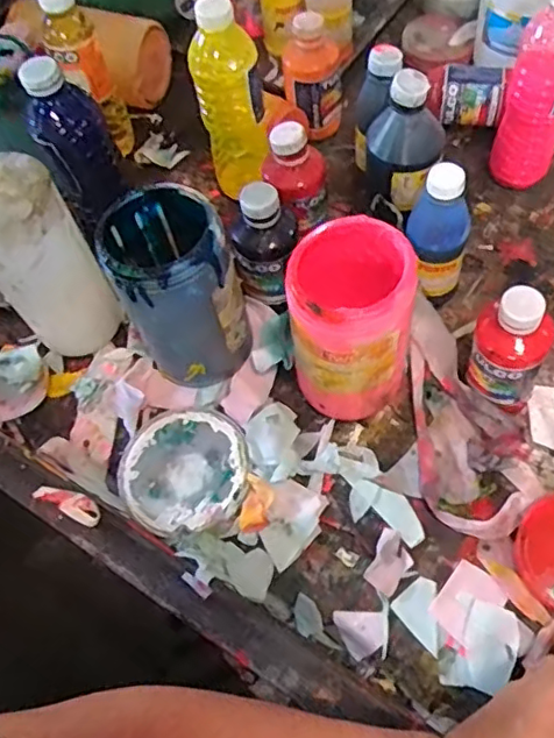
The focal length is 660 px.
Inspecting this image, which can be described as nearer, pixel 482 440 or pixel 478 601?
pixel 478 601

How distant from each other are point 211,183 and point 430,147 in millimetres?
269

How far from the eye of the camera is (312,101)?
2.347 feet

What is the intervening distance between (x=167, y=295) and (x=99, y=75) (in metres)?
0.325

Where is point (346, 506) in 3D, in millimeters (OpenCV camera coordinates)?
(59, 117, 557)

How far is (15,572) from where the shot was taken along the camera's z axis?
1.581 meters

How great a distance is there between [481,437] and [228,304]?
0.803ft

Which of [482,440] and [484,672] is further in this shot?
[482,440]

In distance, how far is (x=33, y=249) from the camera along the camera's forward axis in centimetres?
52.9

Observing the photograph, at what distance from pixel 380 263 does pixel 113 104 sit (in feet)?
1.263

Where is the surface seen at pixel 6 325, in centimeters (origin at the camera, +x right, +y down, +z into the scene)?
(-27.0, -4.4, 68.5)

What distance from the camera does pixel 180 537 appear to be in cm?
53.8

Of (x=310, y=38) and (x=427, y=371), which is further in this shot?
(x=310, y=38)

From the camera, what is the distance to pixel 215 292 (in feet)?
1.718

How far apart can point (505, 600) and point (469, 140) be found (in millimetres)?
497

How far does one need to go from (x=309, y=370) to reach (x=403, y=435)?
11.7cm

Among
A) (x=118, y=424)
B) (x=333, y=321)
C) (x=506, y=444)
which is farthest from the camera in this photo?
(x=118, y=424)

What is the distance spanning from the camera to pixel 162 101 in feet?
2.703

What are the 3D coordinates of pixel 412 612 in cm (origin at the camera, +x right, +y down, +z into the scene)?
(10.5, 18.9, 50.6)

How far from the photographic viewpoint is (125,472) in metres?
0.590

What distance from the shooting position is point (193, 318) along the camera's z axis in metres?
0.535

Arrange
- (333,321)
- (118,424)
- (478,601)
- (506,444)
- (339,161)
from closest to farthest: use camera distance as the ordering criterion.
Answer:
(333,321), (478,601), (506,444), (118,424), (339,161)

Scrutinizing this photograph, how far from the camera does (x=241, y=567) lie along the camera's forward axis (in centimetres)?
53.8
